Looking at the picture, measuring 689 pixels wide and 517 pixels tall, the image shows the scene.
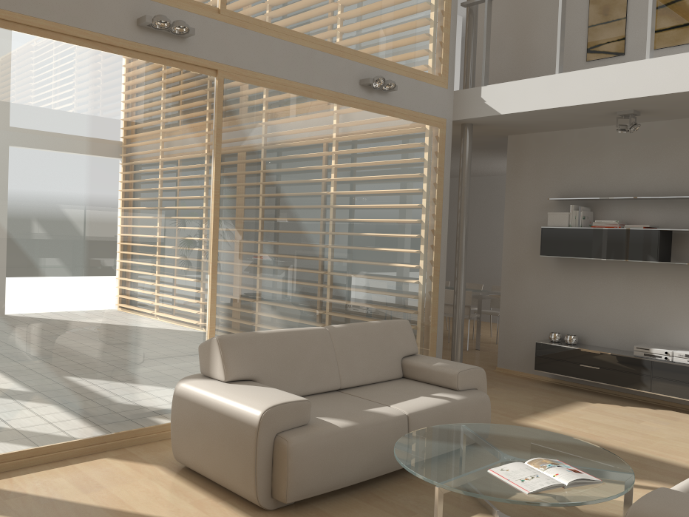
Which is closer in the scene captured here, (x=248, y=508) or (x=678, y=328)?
(x=248, y=508)

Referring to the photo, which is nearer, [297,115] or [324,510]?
[324,510]

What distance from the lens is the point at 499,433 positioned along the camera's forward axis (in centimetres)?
380

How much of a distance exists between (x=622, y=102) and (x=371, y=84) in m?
2.13

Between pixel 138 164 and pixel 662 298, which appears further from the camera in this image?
pixel 662 298

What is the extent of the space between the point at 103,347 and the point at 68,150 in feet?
4.21

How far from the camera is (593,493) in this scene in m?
2.93

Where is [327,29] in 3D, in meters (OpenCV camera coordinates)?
(-0.14, -1.91, 5.46)

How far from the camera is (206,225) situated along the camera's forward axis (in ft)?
15.7

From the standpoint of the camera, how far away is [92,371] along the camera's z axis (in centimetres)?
427

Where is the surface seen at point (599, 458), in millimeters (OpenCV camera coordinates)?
(1338, 1045, 3429)

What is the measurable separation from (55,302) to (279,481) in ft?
6.00

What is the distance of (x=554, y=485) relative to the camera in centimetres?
295

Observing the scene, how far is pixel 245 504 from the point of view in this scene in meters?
3.57

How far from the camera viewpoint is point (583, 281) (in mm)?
6794

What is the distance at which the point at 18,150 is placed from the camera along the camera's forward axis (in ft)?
12.8

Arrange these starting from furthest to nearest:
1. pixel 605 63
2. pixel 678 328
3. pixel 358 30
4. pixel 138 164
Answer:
pixel 605 63 → pixel 678 328 → pixel 358 30 → pixel 138 164

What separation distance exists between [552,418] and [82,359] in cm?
377

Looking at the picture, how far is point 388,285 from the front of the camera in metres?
6.14

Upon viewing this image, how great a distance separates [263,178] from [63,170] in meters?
1.51

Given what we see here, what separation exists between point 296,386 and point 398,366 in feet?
3.25

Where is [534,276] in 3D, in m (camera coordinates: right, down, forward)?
(2.09, 0.20, 7.21)

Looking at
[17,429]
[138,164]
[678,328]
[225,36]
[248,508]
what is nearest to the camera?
[248,508]
